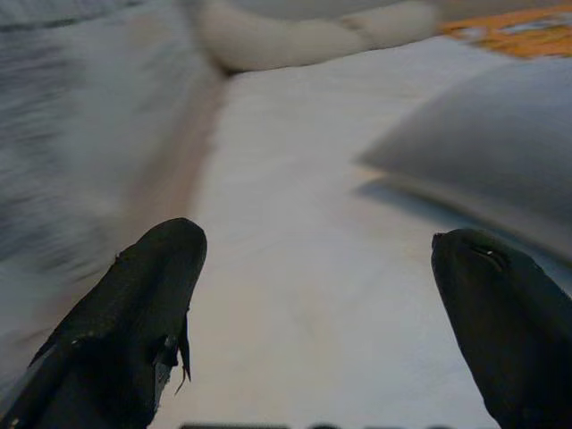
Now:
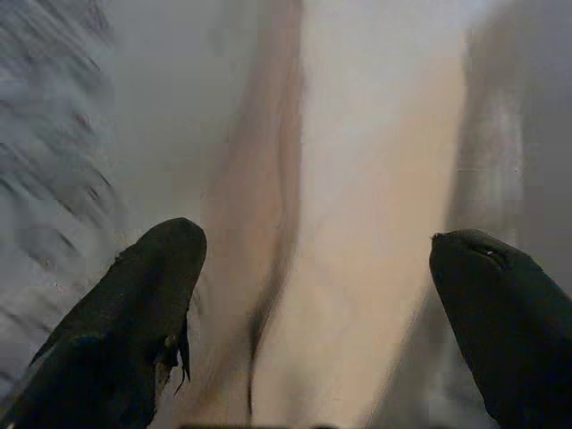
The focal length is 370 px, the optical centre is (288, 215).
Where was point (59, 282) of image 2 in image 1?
[19, 181]
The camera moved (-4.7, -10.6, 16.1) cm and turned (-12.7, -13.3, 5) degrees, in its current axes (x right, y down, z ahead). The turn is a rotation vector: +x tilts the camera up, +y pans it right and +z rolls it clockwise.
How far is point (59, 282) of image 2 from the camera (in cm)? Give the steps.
Match in image 1: (19, 181)
Lens distortion: small
With the camera's turn undone = (19, 181) rotated by (12.7, 13.3, -5) degrees = (121, 123)
Shift in y = 123 - 282 = -159 px
Pixels from centre = 123 - 215 = -92 px
Depth = (focal length · move down - pixels from centre · move ahead) / shift = (370 · (-10.6) - (-92) · 16.1) / (-159) = (-3922 - (-1481.2)) / (-159) = -2440.8 / (-159) = 15.4 cm
